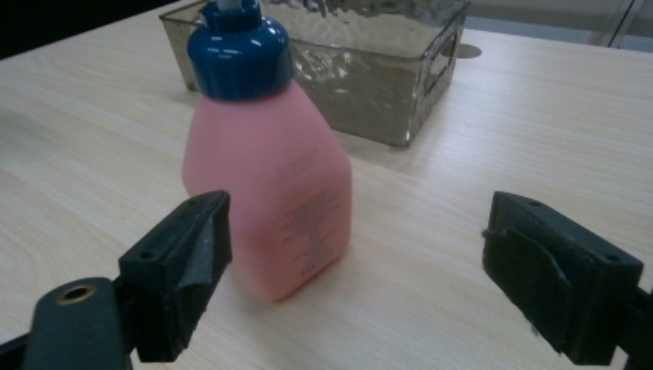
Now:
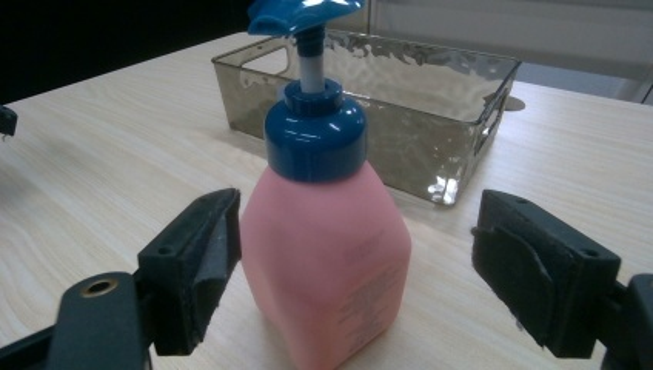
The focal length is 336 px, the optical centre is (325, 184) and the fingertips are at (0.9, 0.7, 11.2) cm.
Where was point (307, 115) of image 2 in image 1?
[226, 31]
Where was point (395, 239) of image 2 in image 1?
[330, 160]
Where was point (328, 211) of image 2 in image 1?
[258, 129]
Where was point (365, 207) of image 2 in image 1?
[294, 124]
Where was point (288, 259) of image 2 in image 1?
[225, 180]
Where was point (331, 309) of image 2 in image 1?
[271, 226]
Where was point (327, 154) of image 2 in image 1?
[250, 71]
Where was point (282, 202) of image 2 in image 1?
[215, 125]
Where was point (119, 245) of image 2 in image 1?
[77, 206]
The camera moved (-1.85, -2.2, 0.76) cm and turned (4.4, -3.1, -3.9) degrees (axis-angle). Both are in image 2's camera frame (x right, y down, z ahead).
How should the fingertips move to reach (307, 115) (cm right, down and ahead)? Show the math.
In image 1: (226, 31)
Lens distortion: small
Corrected for the turn = (226, 31) rotated by (-4.4, 3.1, 3.9) degrees = (257, 58)
Shift in y = 58 - 115 = -57 px
Pixels from centre = 58 - 184 = -126 px
Depth = (focal length * move down - pixels from centre * move ahead) / shift = (336 * (-2.2) - (-126) * 0.76) / (-57) = (-739.2 - (-95.76)) / (-57) = -643.44 / (-57) = 11.3 cm
Right of the camera = (x - centre x) * depth / focal length = (307 - 325) * 11.3 / 336 = -0.6 cm
Down from the camera = (y - centre y) * depth / focal length = (115 - 184) * 11.3 / 336 = -2.3 cm
Offset = (right, down, depth) - fingertips = (-0.6, -2.3, 11.3) - (0.9, 0.7, 11.2) = (-1.5, -3.0, 0.1) cm
Between the fingers? no
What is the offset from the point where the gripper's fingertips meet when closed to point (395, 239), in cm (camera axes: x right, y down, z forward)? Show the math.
In image 1: (330, 160)
Lens distortion: small
Corrected for the turn = (330, 160) rotated by (-4.4, 3.1, 3.9) degrees = (349, 187)
Shift in y = 187 - 239 = -52 px
Pixels from centre = 187 - 184 = 3 px
Depth = (focal length * move down - pixels from centre * move ahead) / shift = (336 * (-2.2) - 3 * 0.76) / (-52) = (-739.2 - 2.28) / (-52) = -741.48 / (-52) = 14.3 cm
Right of the camera = (x - centre x) * depth / focal length = (395 - 325) * 14.3 / 336 = 3.0 cm
Down from the camera = (y - centre y) * depth / focal length = (239 - 184) * 14.3 / 336 = 2.3 cm
Offset = (right, down, depth) - fingertips = (3.0, 2.3, 14.3) - (0.9, 0.7, 11.2) = (2.1, 1.6, 3.1) cm
Between the fingers? no
